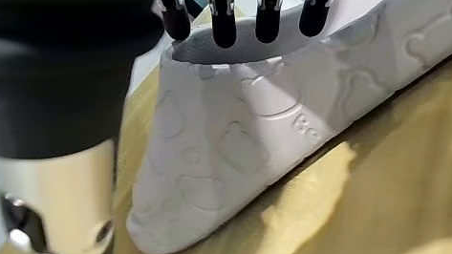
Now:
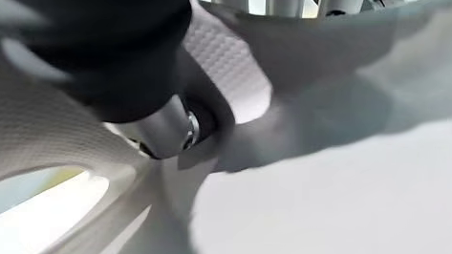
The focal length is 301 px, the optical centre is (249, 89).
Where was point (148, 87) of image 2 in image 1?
on the gripper
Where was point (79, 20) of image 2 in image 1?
on the gripper
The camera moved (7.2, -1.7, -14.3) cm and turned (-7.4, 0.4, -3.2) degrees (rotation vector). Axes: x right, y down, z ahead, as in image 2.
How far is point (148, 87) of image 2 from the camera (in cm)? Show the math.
In image 1: it moves with the camera, so can't triangulate
Depth ~ 7.4 cm
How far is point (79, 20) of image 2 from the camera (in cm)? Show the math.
In image 1: it moves with the camera, so can't triangulate
Depth ~ 5.3 cm
